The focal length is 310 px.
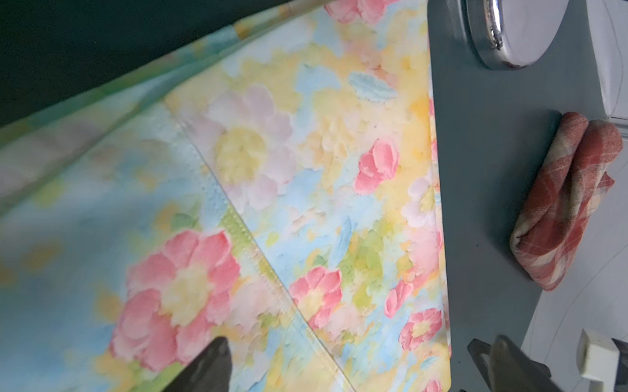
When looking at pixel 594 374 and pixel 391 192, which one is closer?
pixel 391 192

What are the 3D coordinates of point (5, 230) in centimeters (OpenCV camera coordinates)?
(-8.9, 0.9, 10.7)

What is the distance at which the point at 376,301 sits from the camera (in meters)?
0.214

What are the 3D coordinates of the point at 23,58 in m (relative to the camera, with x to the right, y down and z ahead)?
(-0.082, -0.037, 0.102)

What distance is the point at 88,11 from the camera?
0.105 meters

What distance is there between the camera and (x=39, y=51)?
0.340 ft

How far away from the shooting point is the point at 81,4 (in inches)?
4.10

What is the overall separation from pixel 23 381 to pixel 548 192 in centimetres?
45.6

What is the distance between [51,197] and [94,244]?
0.019 meters

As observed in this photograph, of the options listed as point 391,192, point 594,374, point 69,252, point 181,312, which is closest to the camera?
point 69,252

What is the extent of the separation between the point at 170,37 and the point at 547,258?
0.461m

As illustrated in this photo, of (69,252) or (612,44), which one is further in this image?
(612,44)

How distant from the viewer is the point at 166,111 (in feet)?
0.393

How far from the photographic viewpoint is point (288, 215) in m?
0.157

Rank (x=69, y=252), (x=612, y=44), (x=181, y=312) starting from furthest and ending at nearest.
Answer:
(x=612, y=44) > (x=181, y=312) > (x=69, y=252)

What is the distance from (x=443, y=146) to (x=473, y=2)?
9.5 centimetres

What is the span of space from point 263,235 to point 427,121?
121 millimetres

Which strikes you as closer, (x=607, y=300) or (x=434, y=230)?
(x=434, y=230)

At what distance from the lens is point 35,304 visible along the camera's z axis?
116 mm

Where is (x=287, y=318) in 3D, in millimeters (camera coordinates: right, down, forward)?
(-13, 61, 175)

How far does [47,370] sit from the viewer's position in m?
0.122

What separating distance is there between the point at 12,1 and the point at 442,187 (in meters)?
0.245

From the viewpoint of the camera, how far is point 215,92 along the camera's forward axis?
0.126m
